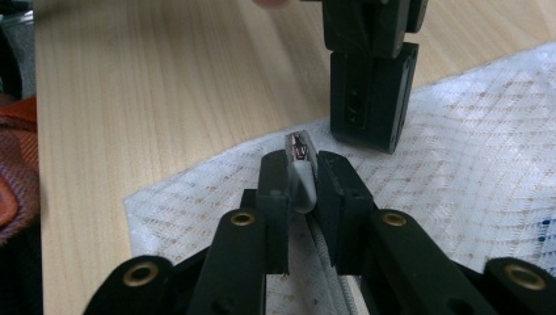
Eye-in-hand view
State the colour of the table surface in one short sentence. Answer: The table surface is a light wood beige.
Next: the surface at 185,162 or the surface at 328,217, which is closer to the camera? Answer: the surface at 328,217
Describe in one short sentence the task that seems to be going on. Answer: A robot seems to be gripping a zipper pull on a mesh pouch to open or close it.
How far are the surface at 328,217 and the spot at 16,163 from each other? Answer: 12.6 centimeters
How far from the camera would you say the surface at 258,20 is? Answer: 14.2 centimeters
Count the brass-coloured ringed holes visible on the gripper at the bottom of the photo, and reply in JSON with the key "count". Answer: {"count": 4}
